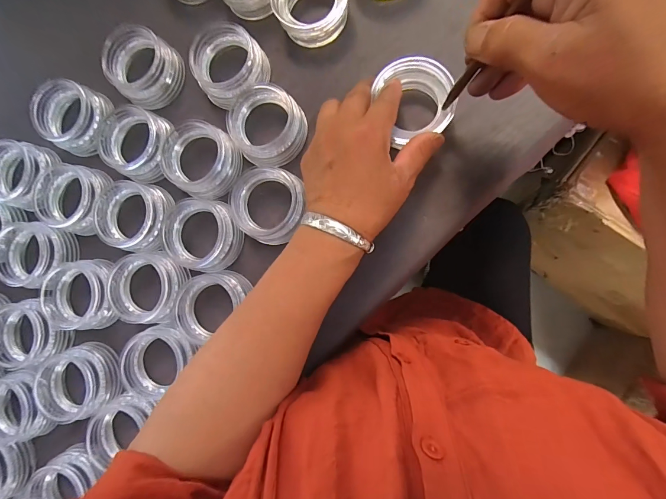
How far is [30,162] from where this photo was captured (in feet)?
1.094

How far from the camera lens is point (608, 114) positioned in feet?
0.507

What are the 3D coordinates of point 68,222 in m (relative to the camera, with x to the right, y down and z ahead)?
(-0.246, -0.025, 0.308)

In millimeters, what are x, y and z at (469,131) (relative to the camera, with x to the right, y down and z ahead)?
(117, -101, 285)

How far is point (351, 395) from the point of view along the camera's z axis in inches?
8.81

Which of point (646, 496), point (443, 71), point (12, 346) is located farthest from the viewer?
point (12, 346)

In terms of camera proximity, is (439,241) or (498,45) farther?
(439,241)

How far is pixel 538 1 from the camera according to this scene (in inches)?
6.25

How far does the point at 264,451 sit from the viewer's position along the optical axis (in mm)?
183

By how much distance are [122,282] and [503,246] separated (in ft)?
1.647

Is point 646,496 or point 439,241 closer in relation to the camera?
point 646,496

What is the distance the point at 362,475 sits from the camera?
0.171 meters

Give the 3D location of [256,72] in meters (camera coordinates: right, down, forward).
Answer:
(-0.072, -0.167, 0.313)

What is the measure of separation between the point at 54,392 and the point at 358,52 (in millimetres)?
428

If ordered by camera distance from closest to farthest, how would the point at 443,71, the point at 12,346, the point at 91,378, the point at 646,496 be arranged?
the point at 646,496, the point at 443,71, the point at 91,378, the point at 12,346

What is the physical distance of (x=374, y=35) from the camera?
0.307 metres

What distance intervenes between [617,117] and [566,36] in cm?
4.4

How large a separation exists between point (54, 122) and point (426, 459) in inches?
17.48

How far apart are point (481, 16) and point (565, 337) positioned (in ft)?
3.254

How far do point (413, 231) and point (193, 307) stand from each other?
0.680 feet

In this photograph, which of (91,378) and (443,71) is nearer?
(443,71)

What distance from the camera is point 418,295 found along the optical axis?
0.488m

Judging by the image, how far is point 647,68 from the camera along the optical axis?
13.7cm
